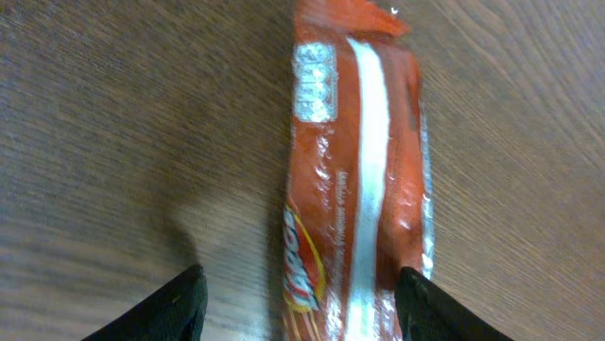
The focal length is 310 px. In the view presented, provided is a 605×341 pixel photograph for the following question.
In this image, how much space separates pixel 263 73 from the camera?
9.9cm

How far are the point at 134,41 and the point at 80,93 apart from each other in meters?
0.020

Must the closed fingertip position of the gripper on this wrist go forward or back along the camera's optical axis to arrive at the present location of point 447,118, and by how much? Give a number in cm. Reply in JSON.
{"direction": "forward", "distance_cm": 3.5}

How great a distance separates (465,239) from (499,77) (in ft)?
0.248

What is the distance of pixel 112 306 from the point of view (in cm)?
9.2

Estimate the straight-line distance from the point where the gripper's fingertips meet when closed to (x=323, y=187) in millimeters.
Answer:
31

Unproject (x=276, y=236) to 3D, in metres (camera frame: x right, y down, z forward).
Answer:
(-0.008, 0.024, 0.108)

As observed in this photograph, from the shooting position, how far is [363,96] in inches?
3.57

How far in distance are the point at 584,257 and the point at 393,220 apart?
0.168m

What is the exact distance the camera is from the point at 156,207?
9.3 cm

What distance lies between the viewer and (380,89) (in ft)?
0.303

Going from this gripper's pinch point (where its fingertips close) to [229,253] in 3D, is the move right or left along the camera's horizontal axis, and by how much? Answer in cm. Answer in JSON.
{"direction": "left", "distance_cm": 2.3}

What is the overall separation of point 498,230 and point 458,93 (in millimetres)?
73

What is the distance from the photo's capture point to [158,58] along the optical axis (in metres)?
0.088

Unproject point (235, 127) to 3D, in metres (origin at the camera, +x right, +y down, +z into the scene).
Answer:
(-0.020, -0.013, 0.098)

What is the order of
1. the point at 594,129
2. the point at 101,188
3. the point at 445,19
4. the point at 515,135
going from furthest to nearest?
the point at 594,129
the point at 515,135
the point at 445,19
the point at 101,188

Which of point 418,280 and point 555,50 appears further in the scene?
point 555,50

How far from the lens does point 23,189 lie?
80 millimetres

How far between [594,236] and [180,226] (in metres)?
0.232

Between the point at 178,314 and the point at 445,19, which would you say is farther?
the point at 445,19

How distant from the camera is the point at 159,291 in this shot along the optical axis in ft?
0.243

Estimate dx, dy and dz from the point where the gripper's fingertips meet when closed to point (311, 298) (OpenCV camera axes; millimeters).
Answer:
(4, 5, 0)

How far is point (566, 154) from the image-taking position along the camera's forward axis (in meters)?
0.163

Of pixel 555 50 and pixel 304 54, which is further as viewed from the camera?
pixel 555 50

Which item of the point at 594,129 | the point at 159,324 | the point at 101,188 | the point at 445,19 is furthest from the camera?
the point at 594,129

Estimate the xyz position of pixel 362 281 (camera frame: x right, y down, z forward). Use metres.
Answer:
(0.020, 0.035, 0.096)

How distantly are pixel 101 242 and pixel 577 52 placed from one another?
0.736 ft
